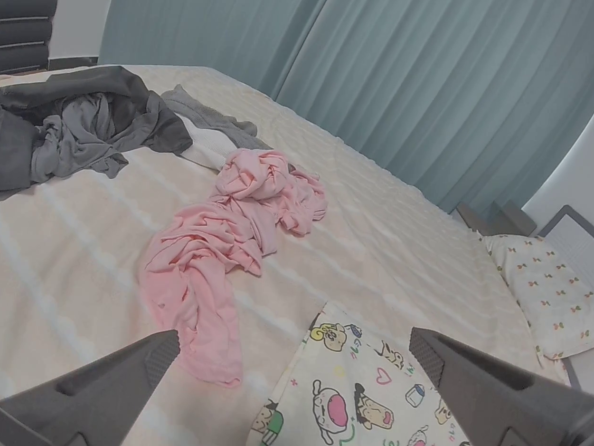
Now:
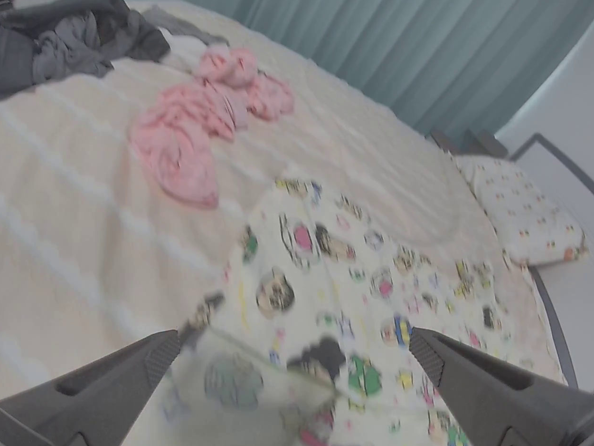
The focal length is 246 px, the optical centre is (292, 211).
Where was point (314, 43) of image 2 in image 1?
[341, 117]
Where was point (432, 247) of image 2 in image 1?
hidden
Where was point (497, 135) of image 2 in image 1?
[524, 207]
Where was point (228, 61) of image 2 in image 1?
[257, 177]
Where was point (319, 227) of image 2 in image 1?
[356, 391]
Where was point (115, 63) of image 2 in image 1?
[130, 155]
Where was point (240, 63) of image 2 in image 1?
[271, 173]
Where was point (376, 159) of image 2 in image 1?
[412, 267]
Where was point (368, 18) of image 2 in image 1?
[395, 92]
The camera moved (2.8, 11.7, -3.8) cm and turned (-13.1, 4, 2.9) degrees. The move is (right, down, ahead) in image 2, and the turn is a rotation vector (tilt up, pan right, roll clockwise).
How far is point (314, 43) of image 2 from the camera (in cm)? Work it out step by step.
Same point in image 1: (341, 117)
Lens distortion: too large to triangulate
Estimated depth ≈ 121.0 cm
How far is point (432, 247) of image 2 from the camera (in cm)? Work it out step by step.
Same point in image 1: hidden, so can't triangulate
Estimated depth ≈ 42.3 cm
